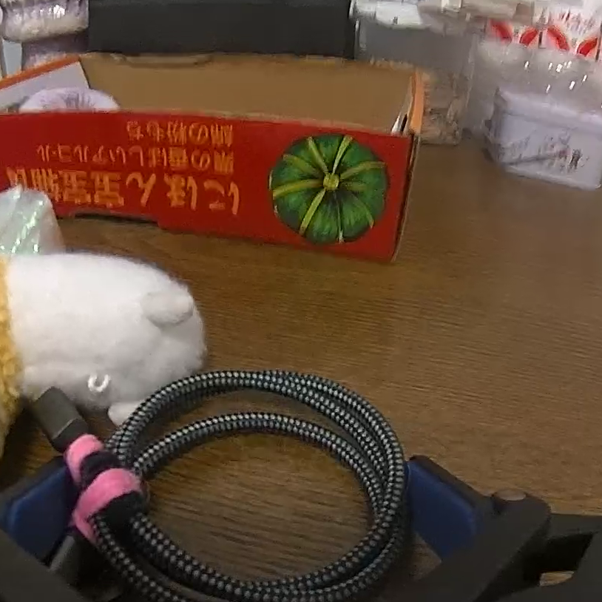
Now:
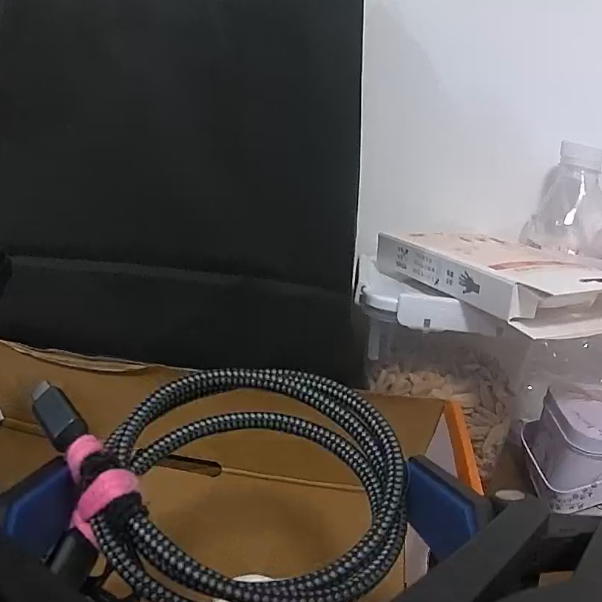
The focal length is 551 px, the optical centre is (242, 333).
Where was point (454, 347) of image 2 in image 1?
[418, 43]
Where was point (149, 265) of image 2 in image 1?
out of view
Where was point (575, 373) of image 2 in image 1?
[519, 82]
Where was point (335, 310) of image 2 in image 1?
[335, 11]
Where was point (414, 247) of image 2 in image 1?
out of view
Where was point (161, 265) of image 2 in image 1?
out of view
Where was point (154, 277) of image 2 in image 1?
[215, 0]
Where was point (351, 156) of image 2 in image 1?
out of view
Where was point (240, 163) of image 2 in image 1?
out of view
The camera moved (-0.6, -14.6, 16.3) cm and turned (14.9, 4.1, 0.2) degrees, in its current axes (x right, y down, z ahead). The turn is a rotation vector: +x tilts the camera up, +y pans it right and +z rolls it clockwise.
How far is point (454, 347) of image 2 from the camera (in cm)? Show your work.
Match in image 1: (418, 43)
Lens distortion: too large to triangulate
Depth by eye: about 30.6 cm
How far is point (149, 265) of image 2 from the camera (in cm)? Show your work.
Match in image 1: out of view, so can't triangulate
Depth by eye: about 32.8 cm
